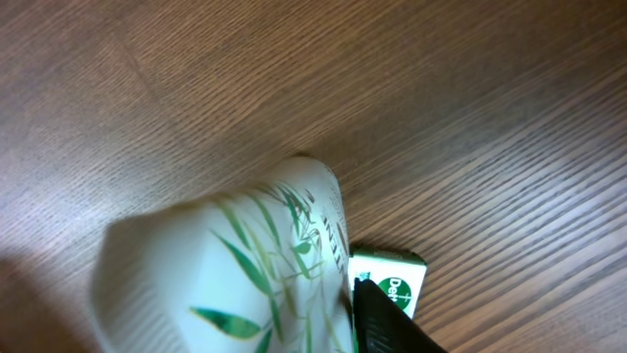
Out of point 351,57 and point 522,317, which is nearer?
point 351,57

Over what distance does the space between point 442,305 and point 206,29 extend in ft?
0.901

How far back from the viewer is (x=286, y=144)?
234 mm

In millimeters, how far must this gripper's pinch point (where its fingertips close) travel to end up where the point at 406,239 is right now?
168

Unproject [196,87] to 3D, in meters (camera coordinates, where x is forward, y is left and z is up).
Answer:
(0.228, 0.082, 0.063)

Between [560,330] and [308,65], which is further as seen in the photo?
[560,330]

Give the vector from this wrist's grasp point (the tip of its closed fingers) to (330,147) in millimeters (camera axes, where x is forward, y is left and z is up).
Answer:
(139, -15, 55)

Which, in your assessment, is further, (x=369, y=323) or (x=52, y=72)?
(x=52, y=72)

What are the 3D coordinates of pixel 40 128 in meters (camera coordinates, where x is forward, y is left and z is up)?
(0.235, 0.202, 0.035)

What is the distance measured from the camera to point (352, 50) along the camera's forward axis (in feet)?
0.730

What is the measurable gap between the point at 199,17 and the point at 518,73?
0.748 feet

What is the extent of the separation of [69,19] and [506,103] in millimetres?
316

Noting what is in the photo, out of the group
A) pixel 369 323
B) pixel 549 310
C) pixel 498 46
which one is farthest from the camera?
pixel 549 310

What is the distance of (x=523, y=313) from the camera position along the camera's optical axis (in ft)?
0.831

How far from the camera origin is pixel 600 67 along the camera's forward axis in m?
0.221

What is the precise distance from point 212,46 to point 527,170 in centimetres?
24.7

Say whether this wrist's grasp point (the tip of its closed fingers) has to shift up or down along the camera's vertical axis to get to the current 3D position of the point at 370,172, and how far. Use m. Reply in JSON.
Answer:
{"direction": "up", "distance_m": 0.037}

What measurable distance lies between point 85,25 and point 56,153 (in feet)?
0.318

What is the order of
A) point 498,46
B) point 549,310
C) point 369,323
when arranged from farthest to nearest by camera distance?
1. point 549,310
2. point 498,46
3. point 369,323

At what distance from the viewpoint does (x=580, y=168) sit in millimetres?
233

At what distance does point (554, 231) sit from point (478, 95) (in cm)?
12.2

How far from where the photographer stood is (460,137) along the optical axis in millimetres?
231

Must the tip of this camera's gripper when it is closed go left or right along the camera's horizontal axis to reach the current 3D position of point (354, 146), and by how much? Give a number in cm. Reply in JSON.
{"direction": "right", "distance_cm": 3.2}

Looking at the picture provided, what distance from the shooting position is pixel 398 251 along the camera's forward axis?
0.246 metres

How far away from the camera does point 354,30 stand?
0.722ft

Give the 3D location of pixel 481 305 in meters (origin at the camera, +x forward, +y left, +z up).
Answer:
(0.253, -0.137, -0.104)

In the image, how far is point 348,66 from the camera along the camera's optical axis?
224 mm
